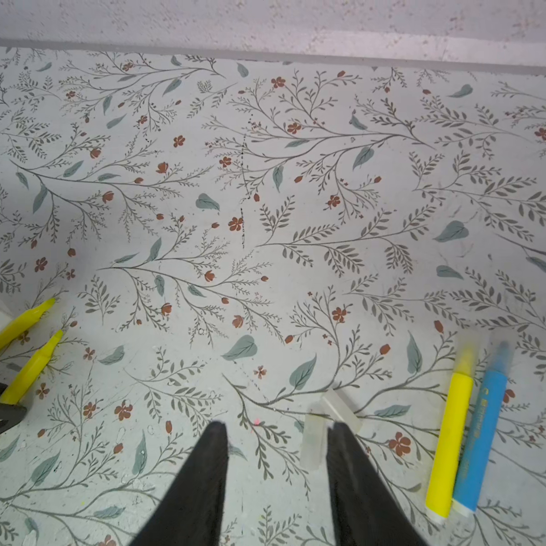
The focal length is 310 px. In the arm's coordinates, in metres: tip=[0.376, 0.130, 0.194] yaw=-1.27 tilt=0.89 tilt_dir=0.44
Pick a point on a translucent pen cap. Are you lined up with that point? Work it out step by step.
Translucent pen cap: at (313, 442)
Where the gripper would land if lowered straight down: (313, 423)
Gap right in the picture ≈ -0.001 m
Gap up in the picture ≈ -0.013 m
Picture right, in the arm's axes = (cos(yaw), sin(yaw)) = (cos(-1.27), sin(-1.27)) = (0.296, -0.955)
Picture up, in the arm's axes = (-sin(yaw), cos(yaw)) = (0.955, 0.296)
Move = gap right × picture right + gap up × picture up = -0.001 × (0.296, -0.955) + (-0.013) × (0.955, 0.296) = (-0.013, -0.003) m
Goal = tip + move = (0.376, 0.130) + (-0.013, -0.003) = (0.363, 0.127) m
Distance to move = √((-0.013)² + (-0.003)²) = 0.013 m
Lined up (within 0.02 m)? 0.013 < 0.02, so yes
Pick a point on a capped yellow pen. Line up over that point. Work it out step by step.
Capped yellow pen: at (451, 435)
Where the gripper would land if lowered straight down: (313, 423)
Gap right in the picture ≈ 0.104 m
Gap up in the picture ≈ -0.007 m
Picture right, in the arm's axes = (cos(yaw), sin(yaw)) = (cos(-1.27), sin(-1.27)) = (0.296, -0.955)
Picture up, in the arm's axes = (-sin(yaw), cos(yaw)) = (0.955, 0.296)
Move = gap right × picture right + gap up × picture up = 0.104 × (0.296, -0.955) + (-0.007) × (0.955, 0.296) = (0.024, -0.101) m
Goal = tip + move = (0.376, 0.130) + (0.024, -0.101) = (0.400, 0.029) m
Distance to move = √(0.024² + (-0.101)²) = 0.104 m
Already lined up (within 0.02 m)? 0.104 ≥ 0.02, so no
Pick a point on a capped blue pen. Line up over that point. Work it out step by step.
Capped blue pen: at (479, 435)
Where the gripper would land if lowered straight down: (313, 423)
Gap right in the picture ≈ 0.124 m
Gap up in the picture ≈ -0.006 m
Picture right, in the arm's axes = (cos(yaw), sin(yaw)) = (cos(-1.27), sin(-1.27)) = (0.296, -0.955)
Picture up, in the arm's axes = (-sin(yaw), cos(yaw)) = (0.955, 0.296)
Move = gap right × picture right + gap up × picture up = 0.124 × (0.296, -0.955) + (-0.006) × (0.955, 0.296) = (0.031, -0.120) m
Goal = tip + move = (0.376, 0.130) + (0.031, -0.120) = (0.407, 0.010) m
Distance to move = √(0.031² + (-0.120)²) = 0.124 m
Already lined up (within 0.02 m)? 0.124 ≥ 0.02, so no
